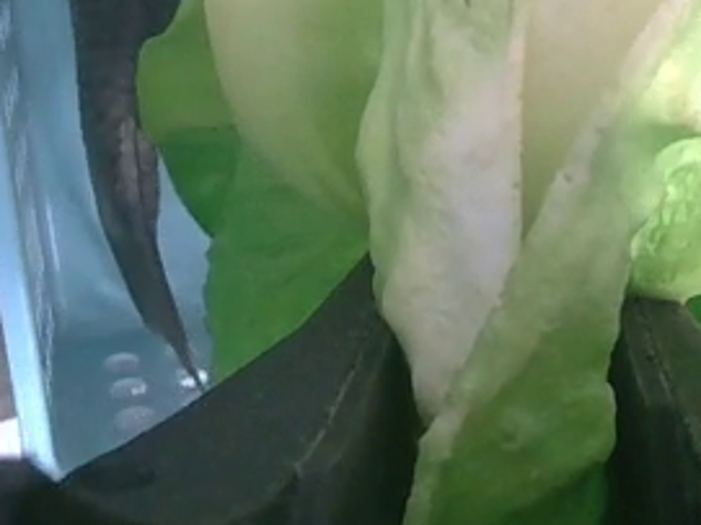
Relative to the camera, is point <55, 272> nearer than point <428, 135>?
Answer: no
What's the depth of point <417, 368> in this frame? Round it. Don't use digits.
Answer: ten centimetres
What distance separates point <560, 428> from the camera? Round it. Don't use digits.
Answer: ten centimetres
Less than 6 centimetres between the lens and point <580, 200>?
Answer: no
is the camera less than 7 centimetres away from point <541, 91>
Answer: no
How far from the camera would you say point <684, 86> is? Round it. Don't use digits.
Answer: nine centimetres
